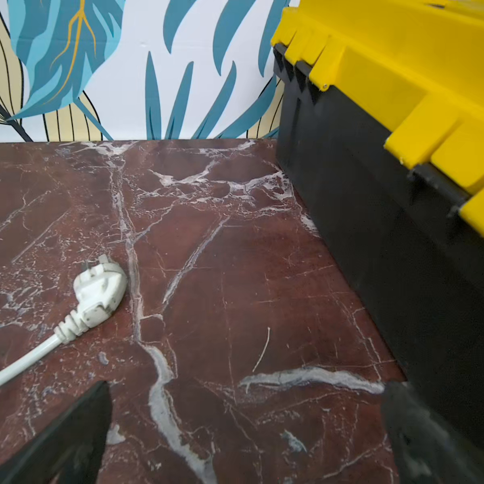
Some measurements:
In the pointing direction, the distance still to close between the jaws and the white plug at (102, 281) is 99 mm.
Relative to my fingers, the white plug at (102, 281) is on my left.
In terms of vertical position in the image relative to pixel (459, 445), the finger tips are further up.
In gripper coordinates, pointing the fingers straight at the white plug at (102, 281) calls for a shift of 104 mm left and 26 mm down.
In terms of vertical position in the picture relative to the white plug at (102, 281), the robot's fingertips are further down.
